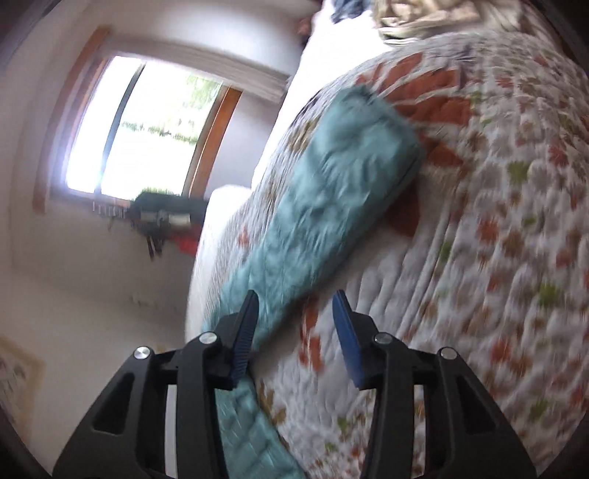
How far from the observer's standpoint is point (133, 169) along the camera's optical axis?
1.619 m

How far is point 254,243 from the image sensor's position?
0.381 m

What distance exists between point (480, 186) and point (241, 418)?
0.375 m

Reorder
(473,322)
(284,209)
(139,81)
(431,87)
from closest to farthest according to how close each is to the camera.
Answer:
1. (473,322)
2. (431,87)
3. (284,209)
4. (139,81)

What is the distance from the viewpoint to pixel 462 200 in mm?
91

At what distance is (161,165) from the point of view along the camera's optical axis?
1740mm

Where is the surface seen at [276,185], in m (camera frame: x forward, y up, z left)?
(0.336, 0.085, 0.028)

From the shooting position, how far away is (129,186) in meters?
1.645

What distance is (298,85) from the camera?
1.246m

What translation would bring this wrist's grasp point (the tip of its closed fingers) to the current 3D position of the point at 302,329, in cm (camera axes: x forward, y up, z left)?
(7.8, -4.8, -0.5)

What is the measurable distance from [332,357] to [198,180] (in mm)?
2033

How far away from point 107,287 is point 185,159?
1519mm

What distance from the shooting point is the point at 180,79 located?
1532mm

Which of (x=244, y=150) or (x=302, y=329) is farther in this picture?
(x=244, y=150)

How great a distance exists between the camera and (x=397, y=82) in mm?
135

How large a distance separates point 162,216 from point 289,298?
5.127 ft

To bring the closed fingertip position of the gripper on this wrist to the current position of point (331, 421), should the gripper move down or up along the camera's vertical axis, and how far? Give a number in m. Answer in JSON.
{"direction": "down", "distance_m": 0.115}

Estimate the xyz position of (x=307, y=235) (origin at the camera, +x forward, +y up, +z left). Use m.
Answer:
(0.194, 0.005, -0.010)

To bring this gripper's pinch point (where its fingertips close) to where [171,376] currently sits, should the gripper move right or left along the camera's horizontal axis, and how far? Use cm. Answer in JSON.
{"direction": "left", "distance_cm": 4.5}

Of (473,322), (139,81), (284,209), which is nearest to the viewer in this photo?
(473,322)

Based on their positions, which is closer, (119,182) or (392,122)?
(392,122)

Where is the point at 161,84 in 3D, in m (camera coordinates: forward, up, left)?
(1.466, 1.474, 1.257)

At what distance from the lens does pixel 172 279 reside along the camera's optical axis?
6.317 feet

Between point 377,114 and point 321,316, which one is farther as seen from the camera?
point 321,316

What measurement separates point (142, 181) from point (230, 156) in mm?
883

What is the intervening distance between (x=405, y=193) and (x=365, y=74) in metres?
0.155

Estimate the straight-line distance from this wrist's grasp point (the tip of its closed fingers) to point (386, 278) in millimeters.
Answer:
57
